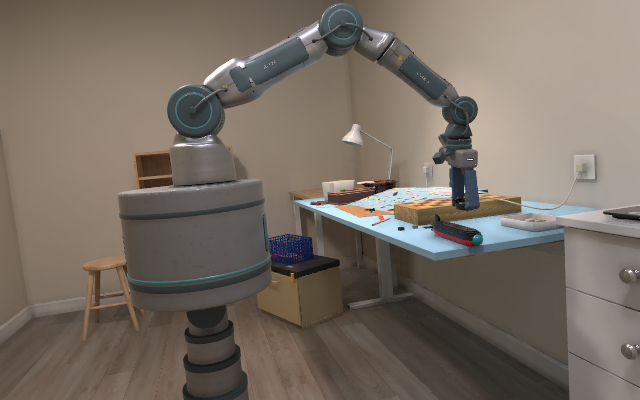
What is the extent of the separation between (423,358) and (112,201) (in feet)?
8.388

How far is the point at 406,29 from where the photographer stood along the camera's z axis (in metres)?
2.649

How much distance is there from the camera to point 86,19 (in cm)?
317.3

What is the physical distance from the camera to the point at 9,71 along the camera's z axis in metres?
3.071

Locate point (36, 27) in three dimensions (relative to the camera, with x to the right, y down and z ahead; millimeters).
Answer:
(-2049, -1247, 3095)

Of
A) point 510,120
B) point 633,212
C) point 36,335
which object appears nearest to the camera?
point 633,212

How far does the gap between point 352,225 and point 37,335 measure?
244.9 centimetres

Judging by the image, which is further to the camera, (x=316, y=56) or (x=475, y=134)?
(x=475, y=134)

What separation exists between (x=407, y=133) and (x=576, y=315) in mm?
1876

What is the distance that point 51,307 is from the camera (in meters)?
3.237

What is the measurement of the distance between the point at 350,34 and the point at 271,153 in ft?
8.582

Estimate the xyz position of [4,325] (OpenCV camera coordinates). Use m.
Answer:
(-2.064, 0.821, 2.802)

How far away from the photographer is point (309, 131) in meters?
3.668

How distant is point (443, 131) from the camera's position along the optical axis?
2.373 meters

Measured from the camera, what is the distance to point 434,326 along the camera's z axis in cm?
241.2

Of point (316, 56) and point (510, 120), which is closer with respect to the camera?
point (316, 56)

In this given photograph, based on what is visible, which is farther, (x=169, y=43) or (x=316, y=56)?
(x=169, y=43)

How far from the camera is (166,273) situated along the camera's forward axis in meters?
0.904

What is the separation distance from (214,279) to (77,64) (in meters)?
2.996

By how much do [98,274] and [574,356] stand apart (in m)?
2.793

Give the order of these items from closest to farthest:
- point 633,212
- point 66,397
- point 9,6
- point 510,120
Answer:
point 633,212 < point 510,120 < point 66,397 < point 9,6

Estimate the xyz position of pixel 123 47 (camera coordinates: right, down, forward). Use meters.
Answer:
(-1.492, -1.158, 3.251)

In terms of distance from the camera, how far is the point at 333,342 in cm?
232.1
